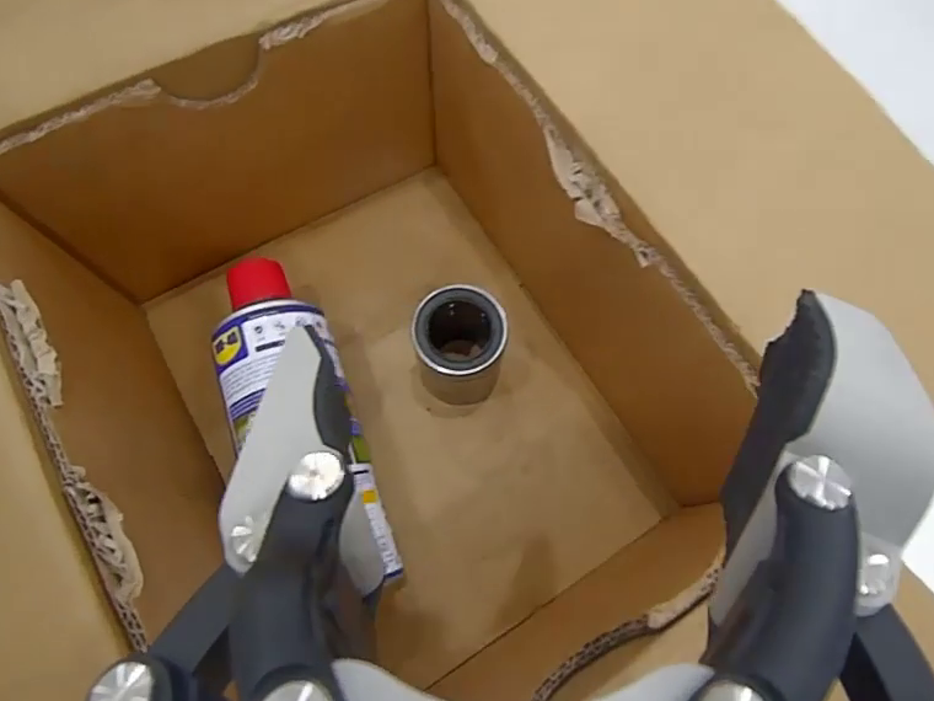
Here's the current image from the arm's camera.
For the small metal cylinder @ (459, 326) to get to the red cap @ (257, 277), it must be dragged across the image to the left.
Left/right direction to push the small metal cylinder to the cardboard box @ (181, 47): left.
The vertical direction in the picture that takes the small metal cylinder to the cardboard box @ (181, 47) is up.
Vertical direction in the photo, the cardboard box @ (181, 47) to the red cap @ (257, 277): down.
